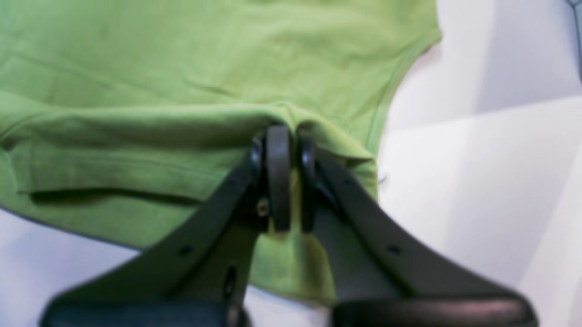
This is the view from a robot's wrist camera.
1. The surface at column 75, row 198: less than 0.27 metres from camera? Return JSON.
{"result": true}
2. Can you measure the surface at column 75, row 198 to the surface at column 347, row 121, in m? Return JSON.
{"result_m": 0.175}
3. Along the optical axis, what's the offset from the surface at column 347, row 121 to the surface at column 460, row 37, in m? Return JSON.
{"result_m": 0.028}
4. Along the viewing direction, how far away is the surface at column 293, row 45, in m? Return JSON.
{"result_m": 0.178}
